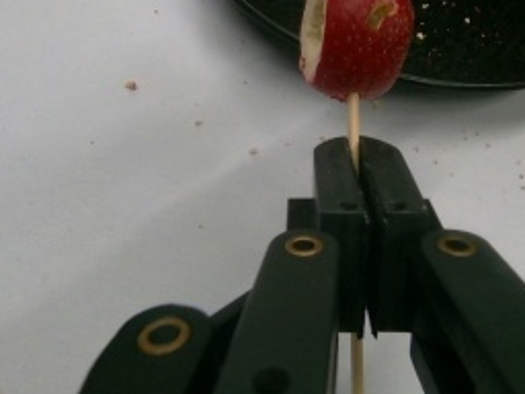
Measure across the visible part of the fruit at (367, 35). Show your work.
True size ≈ 2.3 cm
Edges: (301, 22), (408, 44)
Apparent size = √((408 - 301)² + (44 - 22)²) = 109 px
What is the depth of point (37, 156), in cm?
15.0
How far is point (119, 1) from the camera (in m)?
0.204
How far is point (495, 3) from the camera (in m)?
0.227
